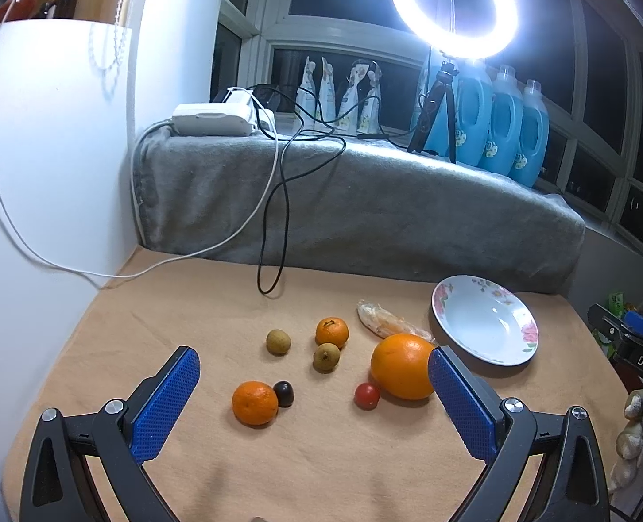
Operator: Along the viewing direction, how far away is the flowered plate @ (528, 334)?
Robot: about 11.7 in
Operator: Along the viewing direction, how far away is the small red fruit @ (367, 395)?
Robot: about 9.0 in
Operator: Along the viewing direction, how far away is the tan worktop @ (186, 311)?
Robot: about 12.0 in
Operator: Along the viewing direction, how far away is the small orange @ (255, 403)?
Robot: about 7.8 in
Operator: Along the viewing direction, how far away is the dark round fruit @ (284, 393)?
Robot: about 8.8 in
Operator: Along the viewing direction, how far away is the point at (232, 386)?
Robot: about 9.2 in
